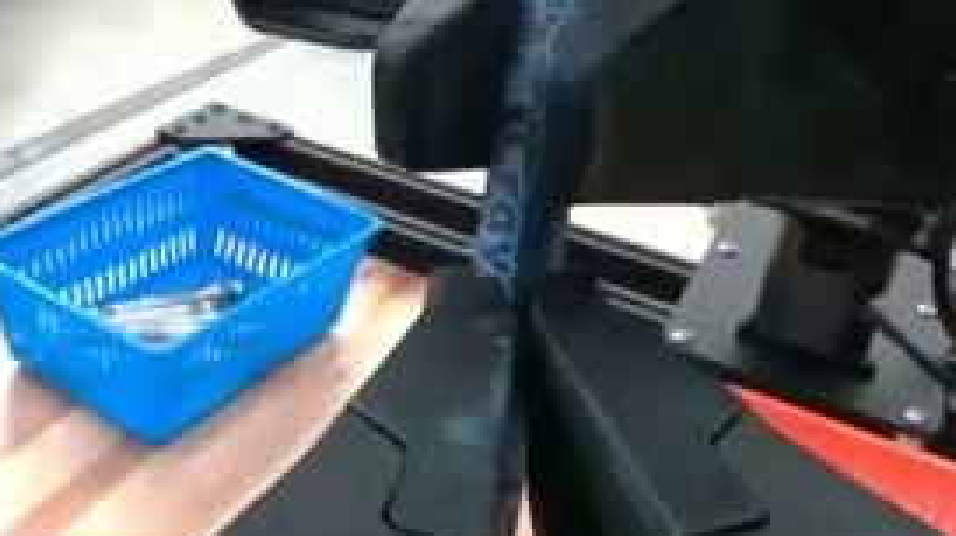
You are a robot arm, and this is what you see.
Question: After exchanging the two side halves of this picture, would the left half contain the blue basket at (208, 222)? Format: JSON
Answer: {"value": "no"}

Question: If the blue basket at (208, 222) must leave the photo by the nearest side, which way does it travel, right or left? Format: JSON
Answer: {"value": "left"}

